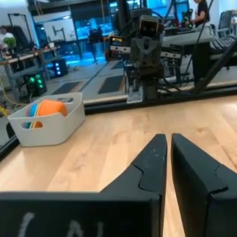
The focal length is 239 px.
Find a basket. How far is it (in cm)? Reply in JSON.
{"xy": [46, 122], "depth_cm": 57.4}
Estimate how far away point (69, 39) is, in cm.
521.2
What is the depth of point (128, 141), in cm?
54.6
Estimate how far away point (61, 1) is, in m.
5.06
